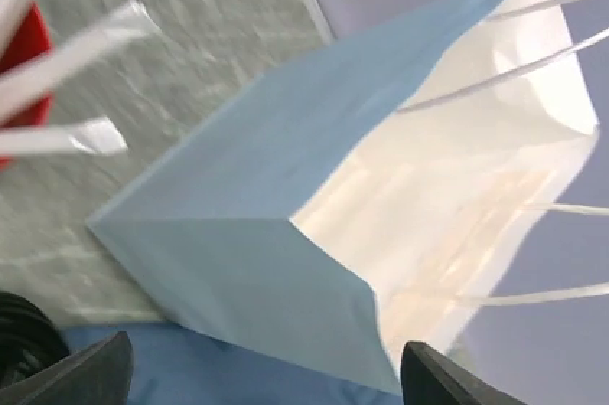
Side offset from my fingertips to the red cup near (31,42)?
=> 4.8in left
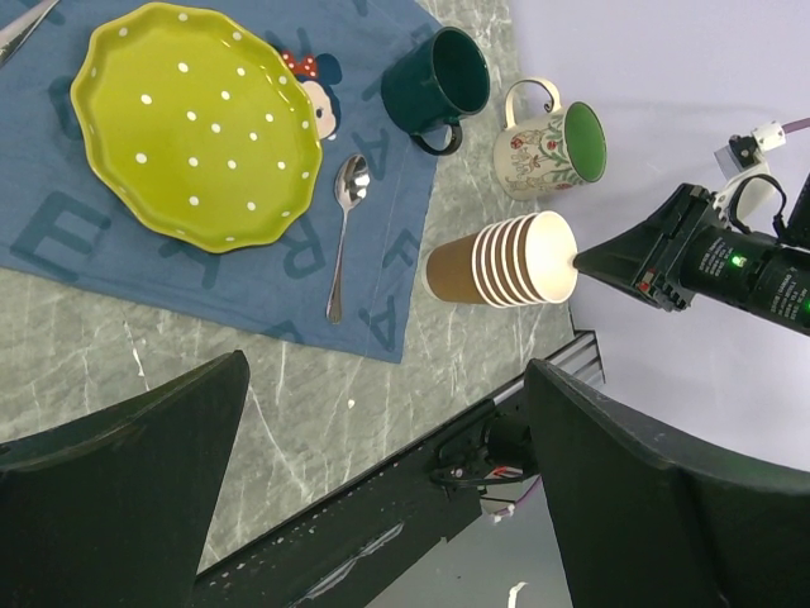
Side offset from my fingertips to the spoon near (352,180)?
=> 1.9in left
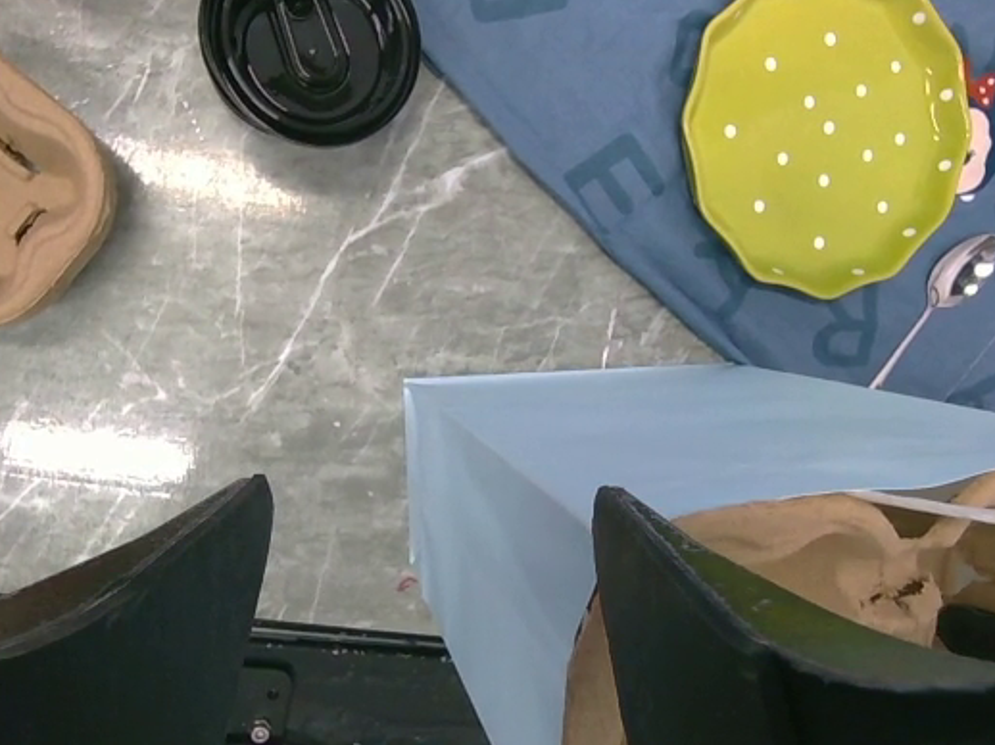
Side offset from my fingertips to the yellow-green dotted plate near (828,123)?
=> 8.9in right
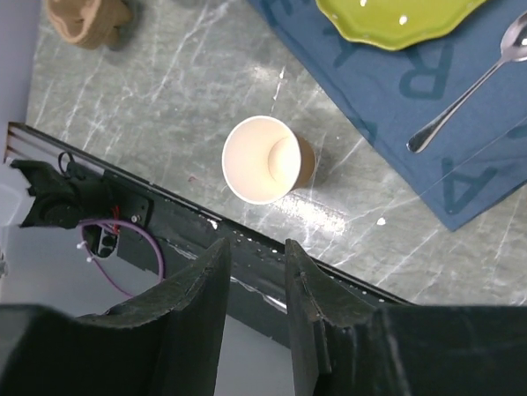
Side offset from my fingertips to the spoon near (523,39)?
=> 9.2in right
